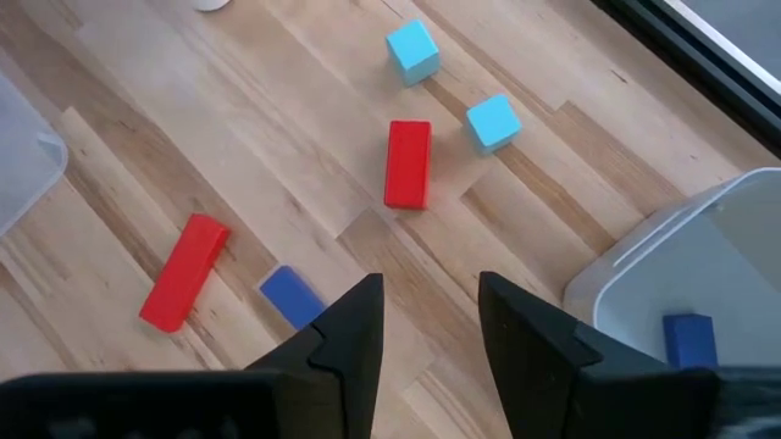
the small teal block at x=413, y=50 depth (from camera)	288 mm.
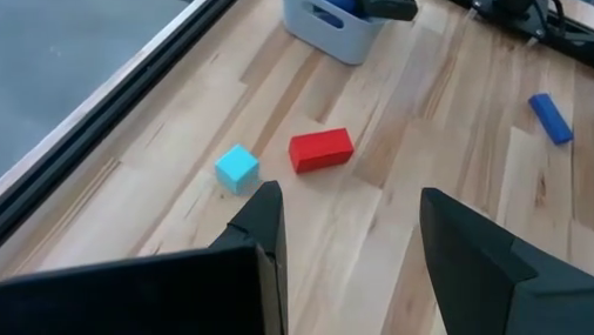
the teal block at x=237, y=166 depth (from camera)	357 mm.
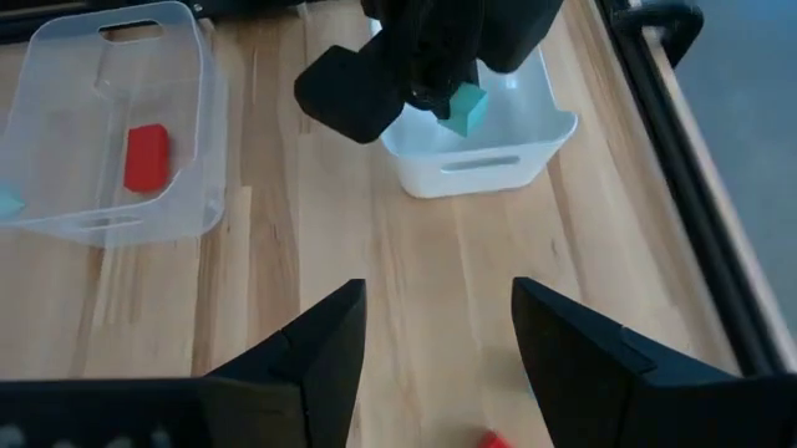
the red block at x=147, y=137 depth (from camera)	376 mm.
